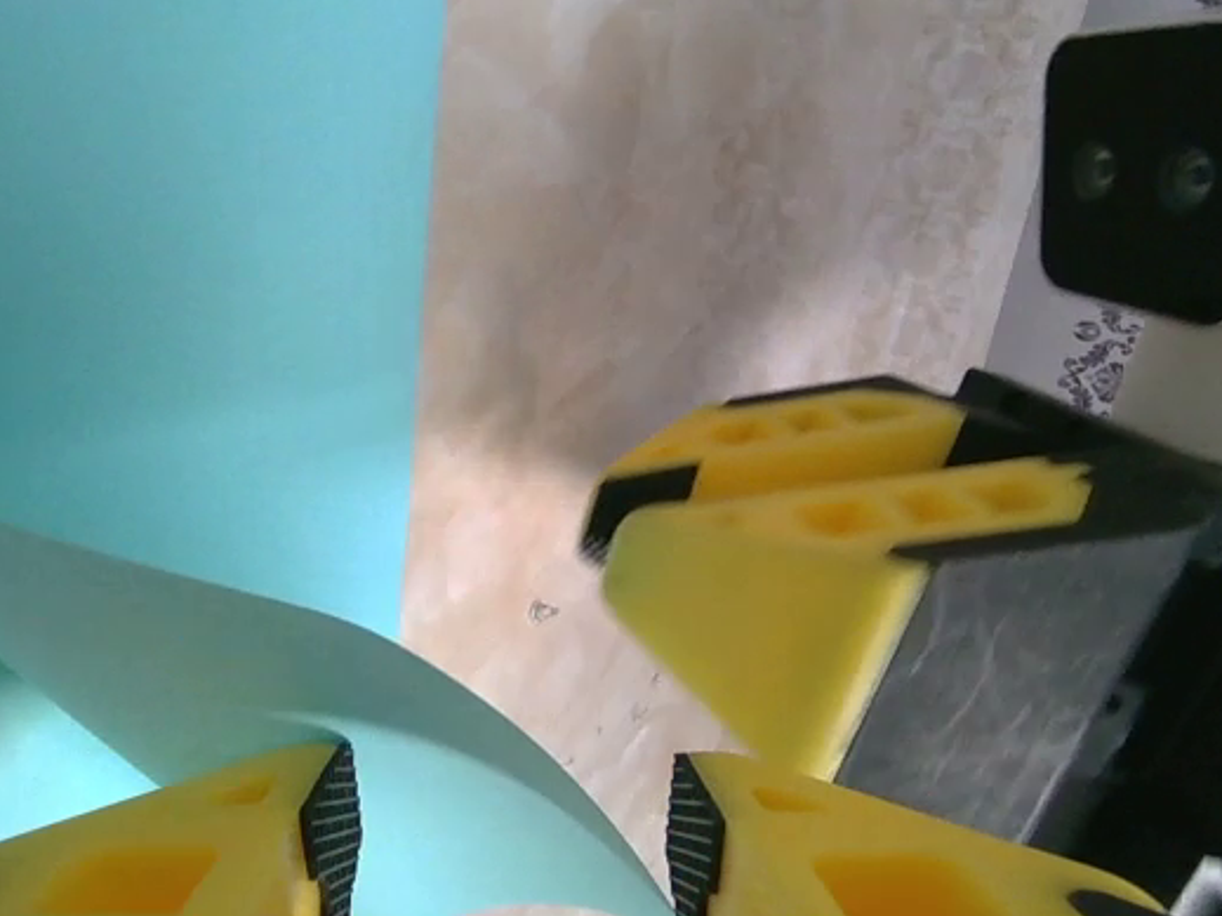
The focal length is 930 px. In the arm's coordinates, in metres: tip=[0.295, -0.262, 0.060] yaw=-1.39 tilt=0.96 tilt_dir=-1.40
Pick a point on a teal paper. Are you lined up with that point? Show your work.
Teal paper: pixel (189, 672)
Spot straight below the gripper: (363, 711)
Offset right in the picture: about -0.017 m
Offset up in the picture: about 0.014 m
Picture right, in the arm's axes = (cos(yaw), sin(yaw)) = (cos(-1.39), sin(-1.39)) = (0.180, -0.984)
Picture up, in the arm's axes = (-sin(yaw), cos(yaw)) = (0.984, 0.180)
Move = offset right * picture right + offset up * picture up = -0.017 * (0.180, -0.984) + 0.014 * (0.984, 0.180) = (0.011, 0.019) m
New position = tip + move = (0.295, -0.262) + (0.011, 0.019) = (0.306, -0.243) m
Distance to move = sqrt(0.011^2 + 0.019^2) = 0.022 m
Lined up (within 0.02 m)? 0.022 >= 0.02, so no
